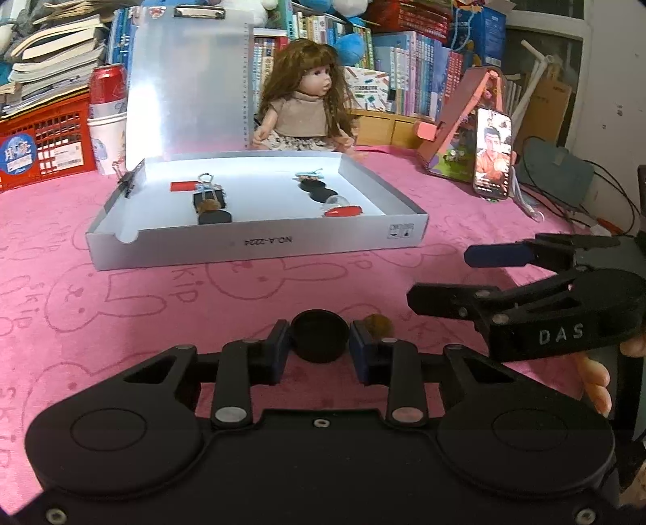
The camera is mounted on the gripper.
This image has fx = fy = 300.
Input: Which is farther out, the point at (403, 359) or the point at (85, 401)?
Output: the point at (403, 359)
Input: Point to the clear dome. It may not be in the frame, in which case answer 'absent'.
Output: absent
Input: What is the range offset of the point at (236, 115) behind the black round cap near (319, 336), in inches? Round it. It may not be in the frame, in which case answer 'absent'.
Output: ~12 inches
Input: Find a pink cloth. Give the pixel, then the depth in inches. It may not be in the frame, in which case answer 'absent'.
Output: (161, 306), 7 inches
